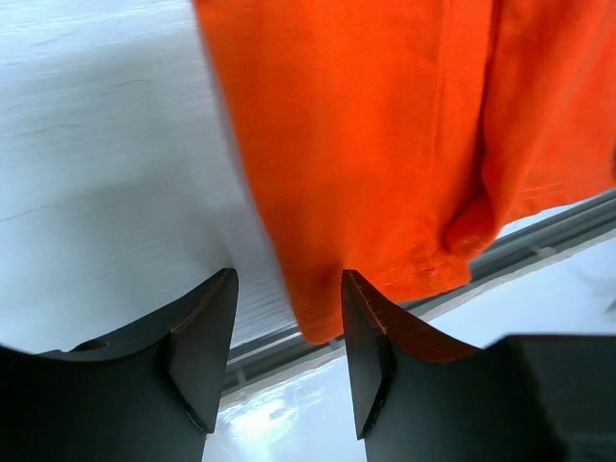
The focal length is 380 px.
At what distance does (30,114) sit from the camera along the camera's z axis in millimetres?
96

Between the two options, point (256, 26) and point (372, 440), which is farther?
point (256, 26)

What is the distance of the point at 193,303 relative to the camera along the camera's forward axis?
10.4 centimetres

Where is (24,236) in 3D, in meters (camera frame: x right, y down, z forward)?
(-0.083, 0.000, 0.112)

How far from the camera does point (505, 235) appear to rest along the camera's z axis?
0.689 ft

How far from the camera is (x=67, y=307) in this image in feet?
0.431

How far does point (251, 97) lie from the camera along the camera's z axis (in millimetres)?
114

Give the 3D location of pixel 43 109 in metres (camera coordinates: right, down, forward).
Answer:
(-0.066, -0.032, 0.096)

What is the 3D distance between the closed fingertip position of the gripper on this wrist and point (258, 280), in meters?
0.015

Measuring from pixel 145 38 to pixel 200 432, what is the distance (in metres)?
0.104

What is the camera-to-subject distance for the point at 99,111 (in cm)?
10.1

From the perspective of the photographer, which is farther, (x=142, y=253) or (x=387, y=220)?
(x=387, y=220)

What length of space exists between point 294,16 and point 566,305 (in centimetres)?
29.1

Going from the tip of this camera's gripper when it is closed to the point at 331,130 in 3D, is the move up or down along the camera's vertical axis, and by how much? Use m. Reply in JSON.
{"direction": "up", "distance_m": 0.052}

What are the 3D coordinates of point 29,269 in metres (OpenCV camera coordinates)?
(-0.086, 0.011, 0.119)

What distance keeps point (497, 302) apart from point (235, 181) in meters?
0.194

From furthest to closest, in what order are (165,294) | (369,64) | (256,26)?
1. (165,294)
2. (369,64)
3. (256,26)

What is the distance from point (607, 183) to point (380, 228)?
0.143 m

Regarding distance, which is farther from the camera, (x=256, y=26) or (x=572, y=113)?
(x=572, y=113)

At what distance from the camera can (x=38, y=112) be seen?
96 mm

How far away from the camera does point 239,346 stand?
17.6cm

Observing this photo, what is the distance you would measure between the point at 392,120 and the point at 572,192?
12.6 centimetres

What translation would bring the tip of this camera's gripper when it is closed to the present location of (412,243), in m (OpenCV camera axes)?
(0.056, -0.013, 0.023)

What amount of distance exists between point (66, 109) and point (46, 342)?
0.087 meters

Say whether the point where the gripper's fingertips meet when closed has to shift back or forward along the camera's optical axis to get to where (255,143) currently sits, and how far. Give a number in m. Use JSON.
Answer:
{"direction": "back", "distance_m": 0.027}

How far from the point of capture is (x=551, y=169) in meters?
0.183

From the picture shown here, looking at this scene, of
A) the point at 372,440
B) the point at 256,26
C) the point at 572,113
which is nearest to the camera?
the point at 372,440
